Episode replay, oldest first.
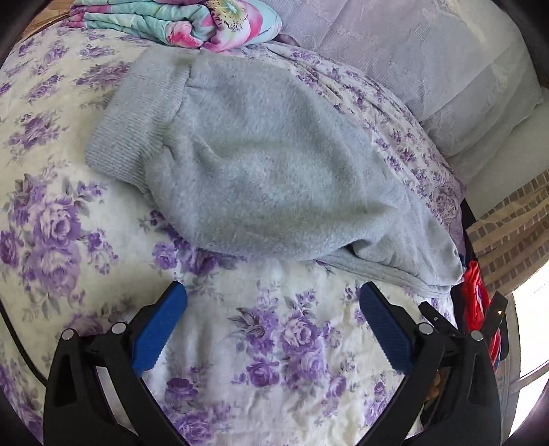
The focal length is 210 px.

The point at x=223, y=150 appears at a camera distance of 11.8 cm.
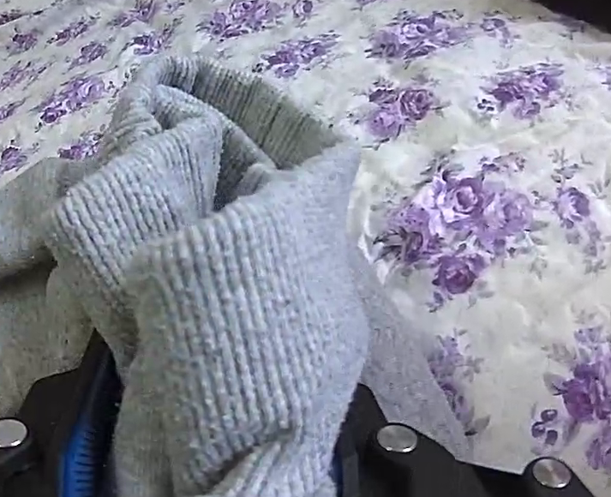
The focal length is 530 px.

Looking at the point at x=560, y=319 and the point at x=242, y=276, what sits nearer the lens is the point at x=242, y=276.
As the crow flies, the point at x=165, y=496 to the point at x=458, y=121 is 23.3 cm.
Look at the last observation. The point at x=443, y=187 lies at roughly 23.4 cm from the camera.
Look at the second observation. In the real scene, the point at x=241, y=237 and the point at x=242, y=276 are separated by 0.6 cm, point to point.
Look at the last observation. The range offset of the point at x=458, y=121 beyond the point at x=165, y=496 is 18.1 cm.
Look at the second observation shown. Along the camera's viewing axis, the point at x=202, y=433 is 7.4 cm out.
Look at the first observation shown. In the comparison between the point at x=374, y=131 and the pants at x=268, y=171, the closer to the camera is the pants at x=268, y=171.
